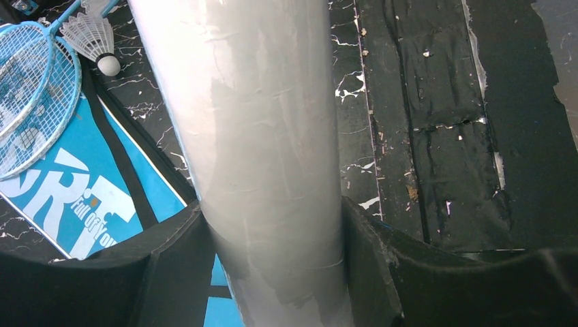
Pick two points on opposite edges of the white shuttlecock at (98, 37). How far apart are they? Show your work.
True span: about 5.8 cm
Edges: (84, 55), (110, 24)
Span in the image = sqrt((110 - 84)^2 + (55 - 24)^2) = 40 px
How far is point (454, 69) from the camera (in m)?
0.278
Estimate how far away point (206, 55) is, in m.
0.074
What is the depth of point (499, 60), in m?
0.264
